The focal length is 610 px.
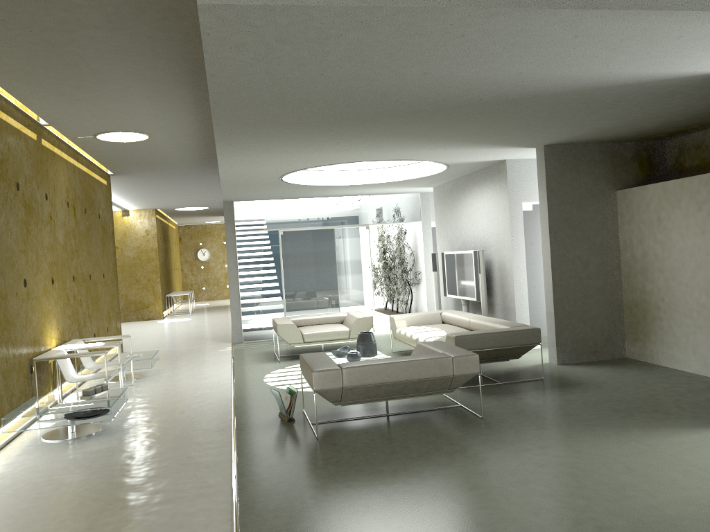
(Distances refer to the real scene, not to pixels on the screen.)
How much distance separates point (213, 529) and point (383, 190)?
8646mm

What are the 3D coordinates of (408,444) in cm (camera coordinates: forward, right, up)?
(482, 42, -140)

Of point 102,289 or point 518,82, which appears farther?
point 102,289

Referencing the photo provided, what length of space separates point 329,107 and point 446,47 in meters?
1.48

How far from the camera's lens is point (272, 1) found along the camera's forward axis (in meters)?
2.87

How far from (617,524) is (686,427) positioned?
1948 millimetres

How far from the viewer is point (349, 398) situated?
528 cm

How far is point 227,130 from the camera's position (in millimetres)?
5507

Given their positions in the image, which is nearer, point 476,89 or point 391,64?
point 391,64

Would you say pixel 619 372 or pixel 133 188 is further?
pixel 133 188

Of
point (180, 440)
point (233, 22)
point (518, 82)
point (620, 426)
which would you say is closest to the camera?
point (233, 22)

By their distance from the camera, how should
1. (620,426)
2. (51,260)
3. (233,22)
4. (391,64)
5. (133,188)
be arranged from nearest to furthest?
(233,22)
(391,64)
(620,426)
(51,260)
(133,188)

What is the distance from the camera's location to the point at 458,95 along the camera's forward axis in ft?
15.7

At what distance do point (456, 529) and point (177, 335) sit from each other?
11279mm

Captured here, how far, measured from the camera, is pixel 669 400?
5.61m

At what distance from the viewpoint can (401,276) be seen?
12.9 meters

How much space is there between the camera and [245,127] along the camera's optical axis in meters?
5.42

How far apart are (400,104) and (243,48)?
1.82 metres

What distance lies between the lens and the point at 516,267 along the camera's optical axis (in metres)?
8.56

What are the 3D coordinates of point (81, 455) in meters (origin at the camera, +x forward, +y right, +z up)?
(5.11, -2.27, -1.57)

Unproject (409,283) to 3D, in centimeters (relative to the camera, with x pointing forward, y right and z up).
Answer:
(1302, 115, -37)

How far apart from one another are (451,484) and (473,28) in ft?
9.06

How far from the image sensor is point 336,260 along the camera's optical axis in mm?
12049
